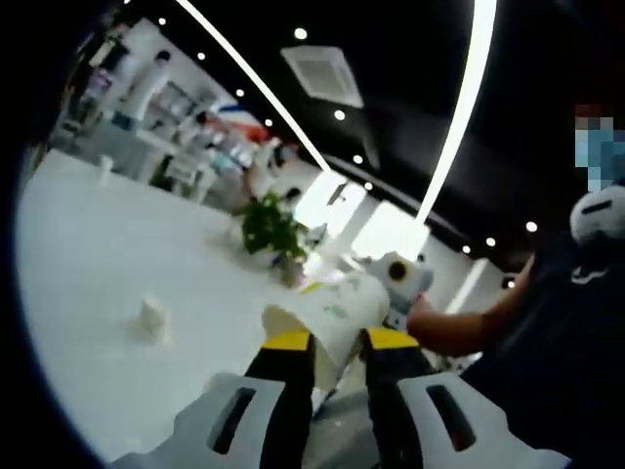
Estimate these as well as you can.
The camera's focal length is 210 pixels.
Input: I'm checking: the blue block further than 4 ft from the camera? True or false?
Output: No blue block in view, so I can't say.
